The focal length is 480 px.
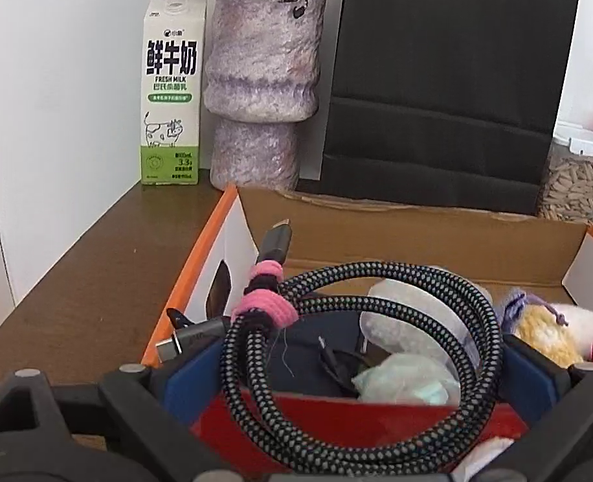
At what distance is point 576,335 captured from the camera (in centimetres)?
27.3

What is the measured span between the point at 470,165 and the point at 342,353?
329 mm

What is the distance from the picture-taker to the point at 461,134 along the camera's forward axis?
49.9cm

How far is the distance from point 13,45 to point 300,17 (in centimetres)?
47.9

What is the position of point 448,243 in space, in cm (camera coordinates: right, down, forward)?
(13.2, 0.2, 40.6)

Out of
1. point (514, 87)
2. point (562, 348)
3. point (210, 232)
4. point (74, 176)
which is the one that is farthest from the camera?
point (74, 176)

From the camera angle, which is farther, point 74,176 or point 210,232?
point 74,176

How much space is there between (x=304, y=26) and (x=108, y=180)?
39.1 cm

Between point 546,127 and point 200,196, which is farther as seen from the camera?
point 200,196

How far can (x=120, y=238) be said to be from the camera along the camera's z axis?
45.4 cm

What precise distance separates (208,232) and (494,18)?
372 mm

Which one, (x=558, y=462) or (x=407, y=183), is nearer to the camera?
(x=558, y=462)

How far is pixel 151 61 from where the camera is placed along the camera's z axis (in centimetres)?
50.9

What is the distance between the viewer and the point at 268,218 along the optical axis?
0.409 metres

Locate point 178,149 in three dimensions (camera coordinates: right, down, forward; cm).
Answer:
(-14.3, -10.8, 56.2)

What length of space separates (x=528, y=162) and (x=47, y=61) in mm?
677

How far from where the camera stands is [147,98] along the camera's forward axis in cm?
52.8

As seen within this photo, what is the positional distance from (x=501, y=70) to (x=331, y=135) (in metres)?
0.199

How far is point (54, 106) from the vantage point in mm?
653

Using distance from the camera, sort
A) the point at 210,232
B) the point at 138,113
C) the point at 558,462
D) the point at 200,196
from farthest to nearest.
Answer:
the point at 138,113
the point at 200,196
the point at 210,232
the point at 558,462

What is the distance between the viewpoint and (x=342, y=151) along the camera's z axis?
1.706 ft

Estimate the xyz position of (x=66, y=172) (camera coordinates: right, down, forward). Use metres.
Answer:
(-0.366, -0.104, 0.698)

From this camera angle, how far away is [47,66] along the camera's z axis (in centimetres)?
62.6
